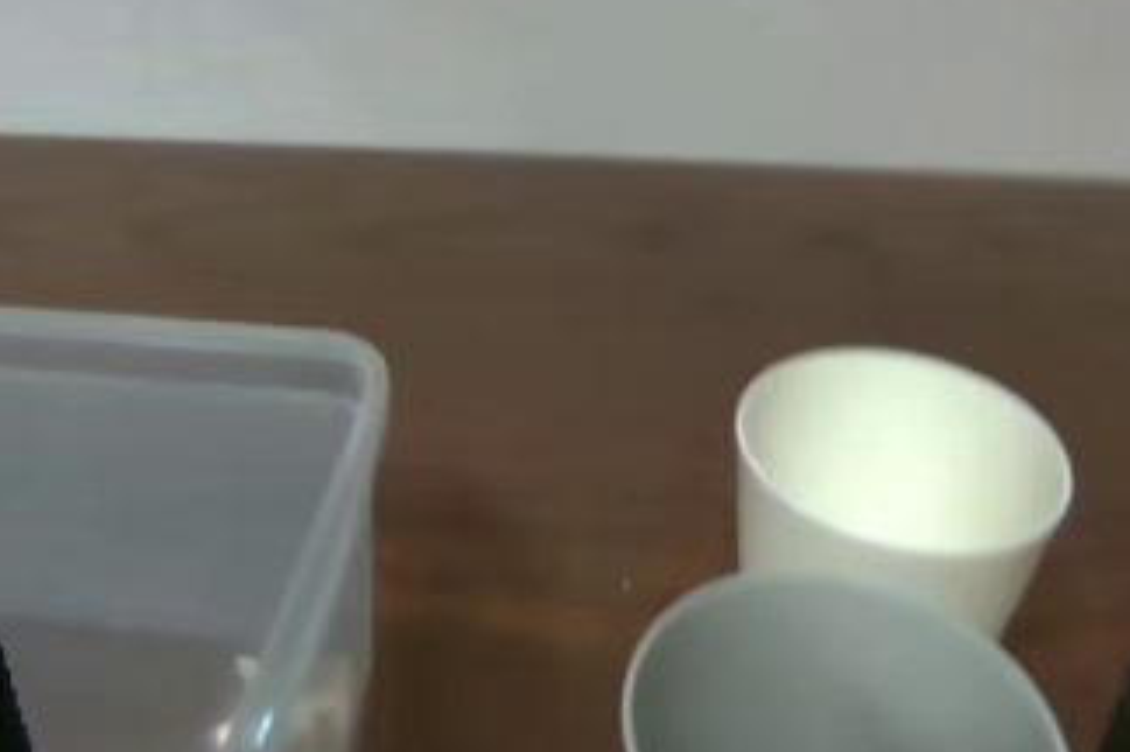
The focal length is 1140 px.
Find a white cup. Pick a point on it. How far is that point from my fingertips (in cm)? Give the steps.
Where the fingertips would meet: pixel (540, 741), depth ≈ 9.5 cm
White cup: pixel (907, 470), depth ≈ 30.2 cm
Forward = object depth - fingertip depth = 30.2 - 9.5 = 20.7 cm
Right of the fingertips ≈ 9.7 cm
Down from the fingertips ≈ 0.4 cm
Distance = √(forward² + right² + down²) = √(20.7² + 9.7² + 0.4²) = 22.9 cm
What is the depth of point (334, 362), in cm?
26.9
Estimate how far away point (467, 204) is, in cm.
55.7
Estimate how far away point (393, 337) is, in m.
0.453
